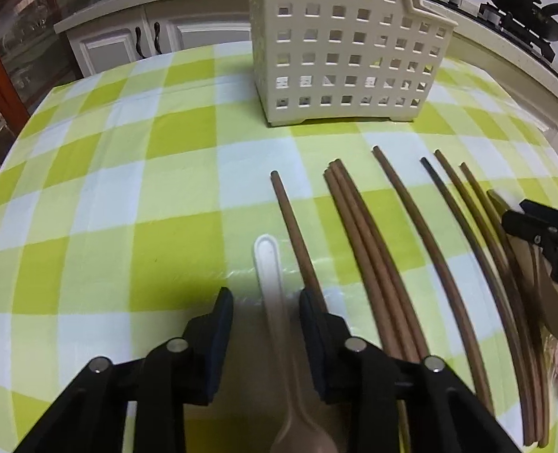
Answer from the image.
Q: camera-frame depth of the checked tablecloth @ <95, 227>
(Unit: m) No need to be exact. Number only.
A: 0.15
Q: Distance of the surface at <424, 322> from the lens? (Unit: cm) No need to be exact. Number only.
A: 12
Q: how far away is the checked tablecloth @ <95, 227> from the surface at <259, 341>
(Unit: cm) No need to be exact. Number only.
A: 13
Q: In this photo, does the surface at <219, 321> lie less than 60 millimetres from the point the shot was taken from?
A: No.
